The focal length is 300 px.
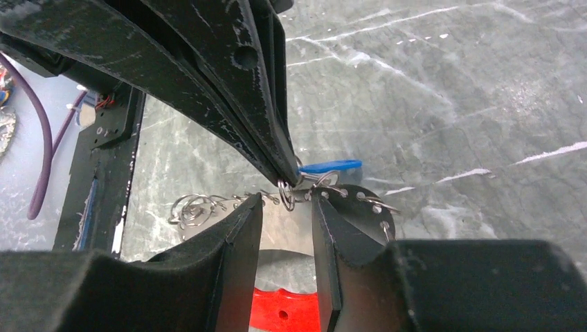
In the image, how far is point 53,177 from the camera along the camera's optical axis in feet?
1.332

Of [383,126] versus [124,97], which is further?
[124,97]

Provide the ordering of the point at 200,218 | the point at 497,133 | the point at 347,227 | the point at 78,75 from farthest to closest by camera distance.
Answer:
1. the point at 78,75
2. the point at 200,218
3. the point at 497,133
4. the point at 347,227

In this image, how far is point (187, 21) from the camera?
0.246 feet

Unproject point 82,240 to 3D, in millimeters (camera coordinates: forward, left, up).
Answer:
(321, 234, -82)

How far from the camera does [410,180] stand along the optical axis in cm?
18.4

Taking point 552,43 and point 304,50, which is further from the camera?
point 304,50

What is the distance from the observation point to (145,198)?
0.301m

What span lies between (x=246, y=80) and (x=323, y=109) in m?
0.141

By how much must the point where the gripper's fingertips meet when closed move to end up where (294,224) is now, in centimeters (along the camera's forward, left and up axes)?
(3.0, -0.3, -1.7)

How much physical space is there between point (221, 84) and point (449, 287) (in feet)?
0.289

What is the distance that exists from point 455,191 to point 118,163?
0.347 metres

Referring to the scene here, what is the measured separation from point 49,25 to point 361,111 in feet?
0.599

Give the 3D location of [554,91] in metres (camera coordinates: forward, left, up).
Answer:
(0.164, -0.141, 0.040)

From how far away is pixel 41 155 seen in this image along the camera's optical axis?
1.485ft

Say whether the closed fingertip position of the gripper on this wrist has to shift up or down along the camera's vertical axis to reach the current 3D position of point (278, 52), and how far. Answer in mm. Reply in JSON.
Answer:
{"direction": "up", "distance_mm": 73}

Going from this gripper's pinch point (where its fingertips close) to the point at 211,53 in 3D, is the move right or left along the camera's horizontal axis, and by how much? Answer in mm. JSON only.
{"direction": "left", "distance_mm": 20}

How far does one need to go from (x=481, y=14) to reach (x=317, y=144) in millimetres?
140

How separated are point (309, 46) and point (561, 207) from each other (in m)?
0.211

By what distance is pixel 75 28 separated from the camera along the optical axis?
0.067m

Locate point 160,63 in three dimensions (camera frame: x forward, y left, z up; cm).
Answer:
(8.6, 4.0, 2.9)

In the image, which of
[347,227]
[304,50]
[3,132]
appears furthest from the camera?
[3,132]

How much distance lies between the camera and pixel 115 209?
12.49 inches

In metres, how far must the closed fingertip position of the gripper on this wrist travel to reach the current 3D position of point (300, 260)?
0.068

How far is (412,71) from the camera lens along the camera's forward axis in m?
0.209

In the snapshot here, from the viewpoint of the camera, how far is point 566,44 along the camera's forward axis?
0.554 ft

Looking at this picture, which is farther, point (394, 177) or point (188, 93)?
point (394, 177)
